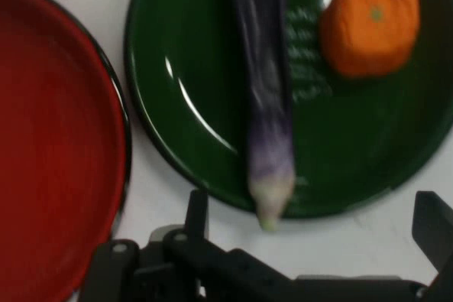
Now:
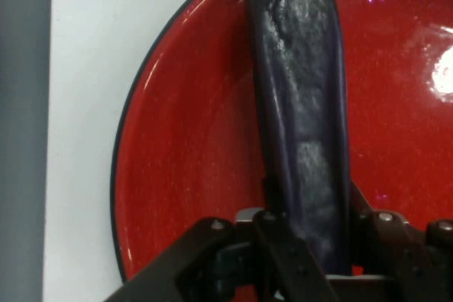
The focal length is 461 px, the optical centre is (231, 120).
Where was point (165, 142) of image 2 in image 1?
out of view
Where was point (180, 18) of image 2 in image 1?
out of view
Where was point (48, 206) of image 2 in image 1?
out of view
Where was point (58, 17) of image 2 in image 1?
out of view
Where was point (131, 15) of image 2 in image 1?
out of view
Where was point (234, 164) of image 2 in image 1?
out of view
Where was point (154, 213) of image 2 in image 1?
out of view
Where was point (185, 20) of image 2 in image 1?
out of view
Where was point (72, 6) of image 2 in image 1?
out of view
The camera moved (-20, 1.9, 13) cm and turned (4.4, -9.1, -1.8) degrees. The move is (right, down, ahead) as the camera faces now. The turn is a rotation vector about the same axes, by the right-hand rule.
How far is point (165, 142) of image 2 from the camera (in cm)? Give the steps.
In image 1: out of view, so can't triangulate
Depth ≈ 23.4 cm
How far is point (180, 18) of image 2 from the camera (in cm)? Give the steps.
In image 1: out of view, so can't triangulate
Depth ≈ 22.2 cm
